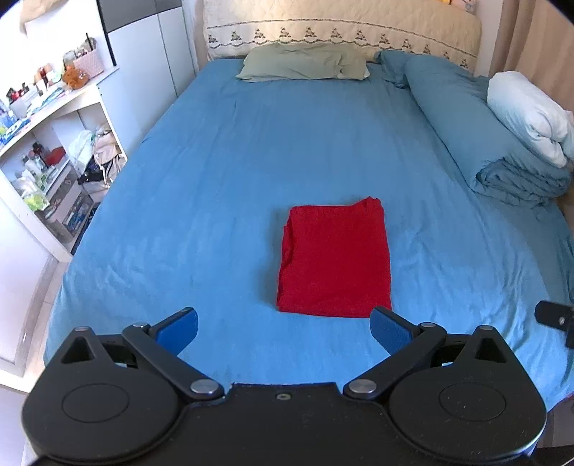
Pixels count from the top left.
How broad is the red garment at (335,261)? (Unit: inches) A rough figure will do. Approximately 9 inches.
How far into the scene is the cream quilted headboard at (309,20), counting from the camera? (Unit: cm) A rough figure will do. Approximately 113 centimeters.
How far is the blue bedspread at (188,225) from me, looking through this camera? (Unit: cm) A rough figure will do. Approximately 63 centimeters.
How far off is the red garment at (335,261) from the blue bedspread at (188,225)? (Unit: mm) Approximately 363 millimeters.
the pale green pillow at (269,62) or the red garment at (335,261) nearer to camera The red garment.
